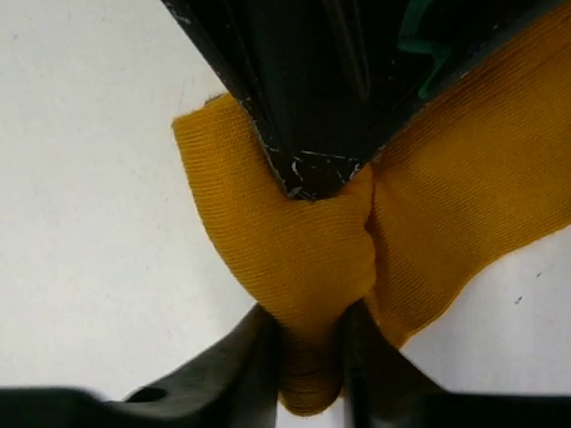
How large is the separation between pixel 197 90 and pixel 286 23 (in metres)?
0.070

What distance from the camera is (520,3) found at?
0.065 metres

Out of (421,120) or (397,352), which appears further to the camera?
(421,120)

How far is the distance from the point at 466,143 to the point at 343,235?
0.039 meters

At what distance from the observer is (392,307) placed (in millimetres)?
139

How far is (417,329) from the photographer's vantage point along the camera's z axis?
5.50 inches

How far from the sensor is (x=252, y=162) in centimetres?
11.6

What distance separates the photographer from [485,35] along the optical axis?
0.070 m

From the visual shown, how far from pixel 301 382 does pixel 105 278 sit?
8.7cm

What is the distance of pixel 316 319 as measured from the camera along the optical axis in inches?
4.85

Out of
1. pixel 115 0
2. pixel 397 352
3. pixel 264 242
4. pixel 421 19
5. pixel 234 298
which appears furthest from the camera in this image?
pixel 234 298

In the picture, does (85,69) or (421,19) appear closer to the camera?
(421,19)

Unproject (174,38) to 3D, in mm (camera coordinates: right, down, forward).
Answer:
(-30, -47, 138)

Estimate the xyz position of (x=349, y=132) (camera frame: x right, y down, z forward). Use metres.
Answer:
(0.013, -0.016, 0.098)

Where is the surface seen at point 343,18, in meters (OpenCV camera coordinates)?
(0.009, -0.029, 0.074)

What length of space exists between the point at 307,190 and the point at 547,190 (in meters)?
0.061

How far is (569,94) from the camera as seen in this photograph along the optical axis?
111mm

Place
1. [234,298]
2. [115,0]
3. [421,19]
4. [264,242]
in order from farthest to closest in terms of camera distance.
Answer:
[234,298] → [115,0] → [264,242] → [421,19]

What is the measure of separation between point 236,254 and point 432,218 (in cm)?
5.3

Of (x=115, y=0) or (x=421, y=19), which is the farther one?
(x=115, y=0)

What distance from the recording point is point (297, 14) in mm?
76

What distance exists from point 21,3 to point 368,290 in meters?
0.125

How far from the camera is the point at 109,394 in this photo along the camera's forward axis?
0.203 metres
